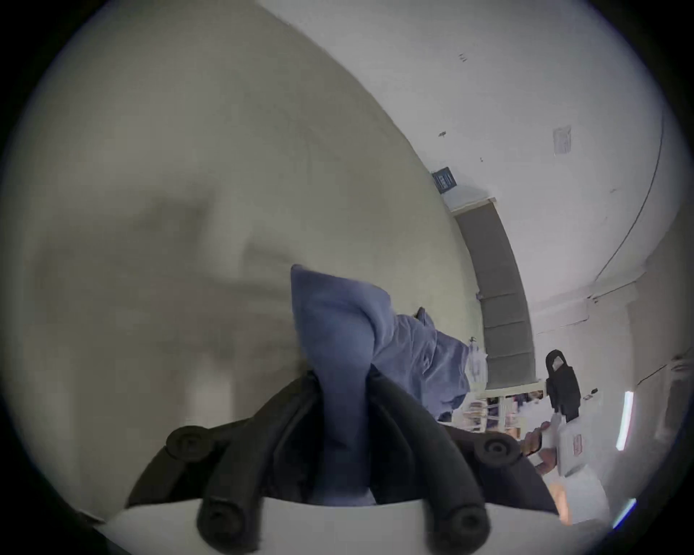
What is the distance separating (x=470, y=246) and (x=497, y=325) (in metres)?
0.501

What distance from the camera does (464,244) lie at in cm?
112.3

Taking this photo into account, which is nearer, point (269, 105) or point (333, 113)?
point (269, 105)

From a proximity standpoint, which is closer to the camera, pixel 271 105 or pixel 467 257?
pixel 271 105

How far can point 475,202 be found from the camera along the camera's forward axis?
1.177 metres

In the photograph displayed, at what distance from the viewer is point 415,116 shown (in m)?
0.745

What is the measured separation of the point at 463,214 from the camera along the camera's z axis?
1207 millimetres

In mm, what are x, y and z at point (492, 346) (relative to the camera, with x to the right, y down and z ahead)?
(731, 345, 833)

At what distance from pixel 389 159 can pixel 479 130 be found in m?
0.803

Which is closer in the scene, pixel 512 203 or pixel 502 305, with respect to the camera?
pixel 502 305

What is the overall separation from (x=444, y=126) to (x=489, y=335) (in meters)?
1.090

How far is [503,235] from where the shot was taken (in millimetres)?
985

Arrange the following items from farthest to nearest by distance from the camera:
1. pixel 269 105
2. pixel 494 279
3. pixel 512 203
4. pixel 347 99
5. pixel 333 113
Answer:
pixel 512 203 > pixel 494 279 > pixel 347 99 > pixel 333 113 > pixel 269 105

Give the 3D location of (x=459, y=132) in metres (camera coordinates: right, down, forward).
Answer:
(0.583, -0.758, 0.785)

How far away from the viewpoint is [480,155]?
881 millimetres

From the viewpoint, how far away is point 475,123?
709 mm

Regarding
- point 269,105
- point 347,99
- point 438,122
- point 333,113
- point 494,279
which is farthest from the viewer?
point 494,279

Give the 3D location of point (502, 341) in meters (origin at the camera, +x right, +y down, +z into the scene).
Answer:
(0.776, 0.316, 0.811)

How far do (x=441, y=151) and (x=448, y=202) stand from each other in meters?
0.433

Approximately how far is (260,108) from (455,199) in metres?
1.404

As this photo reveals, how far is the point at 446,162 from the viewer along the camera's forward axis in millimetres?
973

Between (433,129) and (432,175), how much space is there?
0.312 m

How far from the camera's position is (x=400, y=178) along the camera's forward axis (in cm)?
47.3
